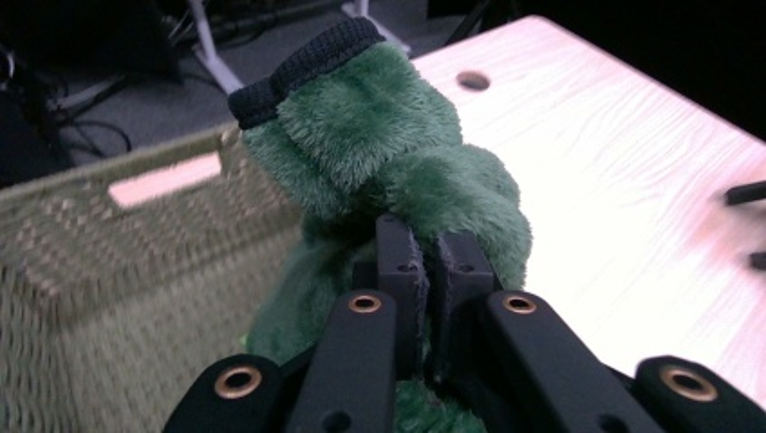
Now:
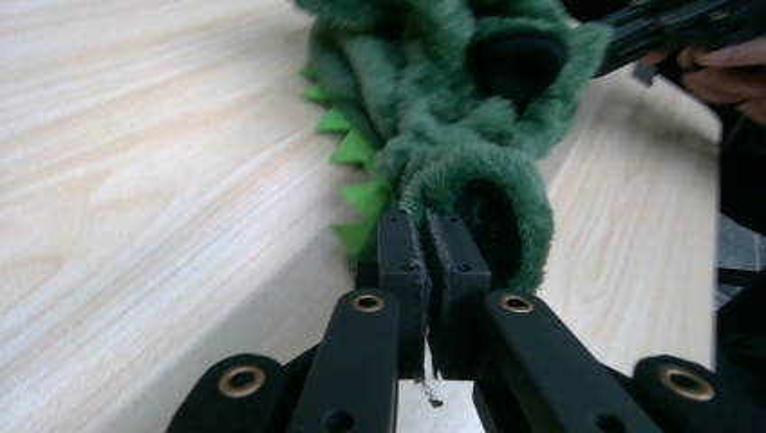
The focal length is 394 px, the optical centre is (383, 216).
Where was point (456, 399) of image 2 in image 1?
hidden
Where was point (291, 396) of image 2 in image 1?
on the gripper
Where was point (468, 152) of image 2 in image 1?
moved
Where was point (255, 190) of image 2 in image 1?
[594, 285]
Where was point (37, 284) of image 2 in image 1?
hidden
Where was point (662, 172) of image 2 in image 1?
out of view
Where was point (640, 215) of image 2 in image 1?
out of view
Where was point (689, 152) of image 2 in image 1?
out of view
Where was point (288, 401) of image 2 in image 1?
on the gripper
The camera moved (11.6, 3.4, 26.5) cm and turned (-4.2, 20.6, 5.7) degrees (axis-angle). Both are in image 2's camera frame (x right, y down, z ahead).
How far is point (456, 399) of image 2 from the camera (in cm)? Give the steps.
In image 1: hidden, so can't triangulate
Estimated depth ≈ 14.2 cm
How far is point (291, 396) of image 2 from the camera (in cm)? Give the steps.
In image 1: it moves with the camera, so can't triangulate
Estimated depth ≈ 5.8 cm
